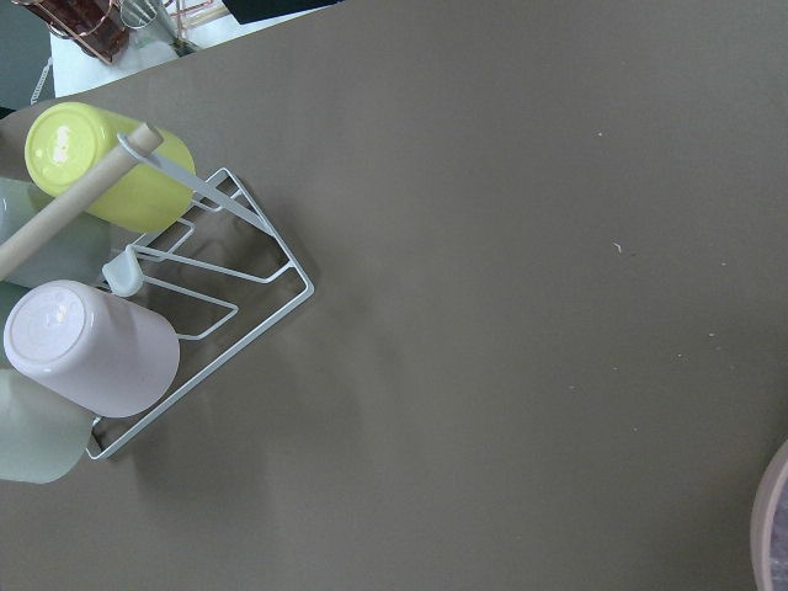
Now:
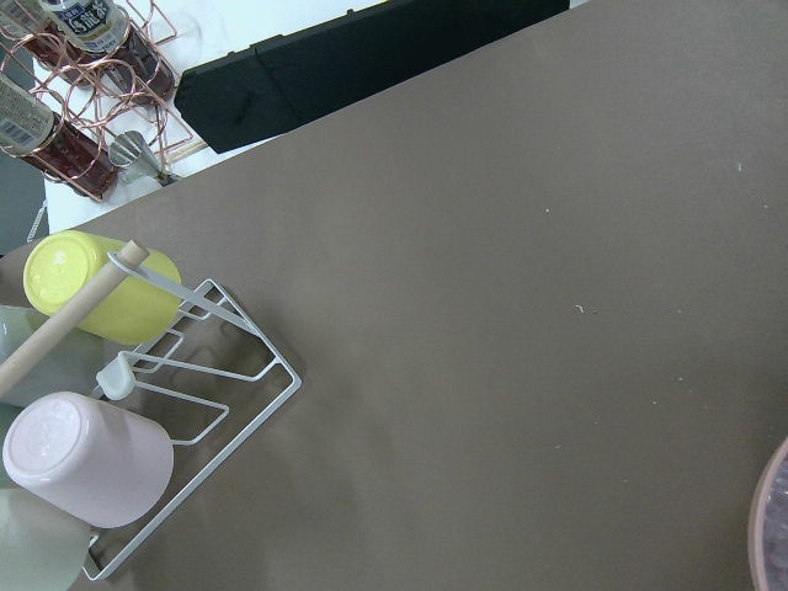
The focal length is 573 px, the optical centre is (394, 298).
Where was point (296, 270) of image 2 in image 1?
[318, 168]
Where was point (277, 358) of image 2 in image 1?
[291, 262]
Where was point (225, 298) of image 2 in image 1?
[240, 191]
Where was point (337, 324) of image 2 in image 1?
[357, 233]
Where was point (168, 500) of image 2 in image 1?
[173, 390]
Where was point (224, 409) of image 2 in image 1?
[233, 308]
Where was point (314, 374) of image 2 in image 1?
[329, 283]
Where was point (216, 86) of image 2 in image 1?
out of view
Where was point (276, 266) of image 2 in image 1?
[297, 162]
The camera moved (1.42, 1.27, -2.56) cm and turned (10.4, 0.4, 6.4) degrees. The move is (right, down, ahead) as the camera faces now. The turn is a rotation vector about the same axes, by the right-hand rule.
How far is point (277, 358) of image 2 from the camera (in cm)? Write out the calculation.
In image 1: (291, 262)
Lens distortion: small
Without the rotation = (291, 262) rotated by (-10.4, -0.4, -6.4) degrees = (289, 378)
Disparity in y = 378 - 358 = 20 px
Pixels from centre = 378 - 298 = 80 px
Depth = (focal length × move down - pixels from centre × move ahead) / disparity = (573 × 1.27 - 80 × (-2.56)) / 20 = (727.71 - (-204.8)) / 20 = 932.51 / 20 = 46.6 cm
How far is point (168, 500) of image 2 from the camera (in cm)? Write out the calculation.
In image 1: (173, 390)
Lens distortion: small
Without the rotation = (173, 390) rotated by (-10.4, -0.4, -6.4) degrees = (175, 528)
Disparity in y = 528 - 500 = 28 px
Pixels from centre = 528 - 298 = 230 px
Depth = (focal length × move down - pixels from centre × move ahead) / disparity = (573 × 1.27 - 230 × (-2.56)) / 28 = (727.71 - (-588.8)) / 28 = 1316.51 / 28 = 47.0 cm
